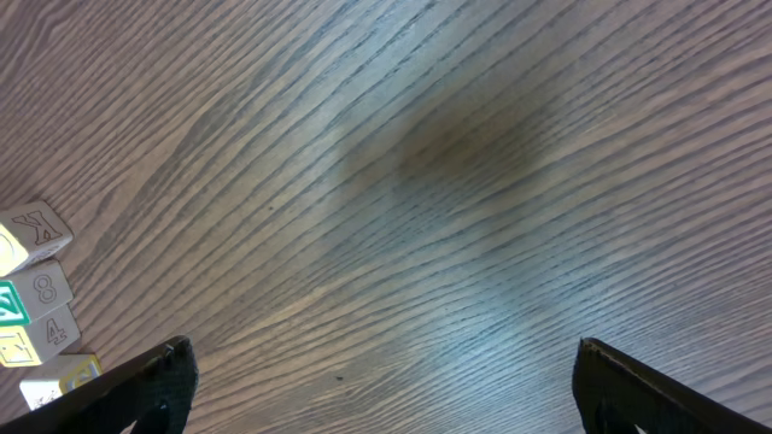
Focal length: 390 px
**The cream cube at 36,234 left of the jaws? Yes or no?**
Yes

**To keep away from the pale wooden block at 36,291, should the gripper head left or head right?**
Right

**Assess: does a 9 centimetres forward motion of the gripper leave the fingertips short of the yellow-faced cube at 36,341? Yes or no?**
Yes

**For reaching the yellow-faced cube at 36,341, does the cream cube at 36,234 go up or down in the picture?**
Down

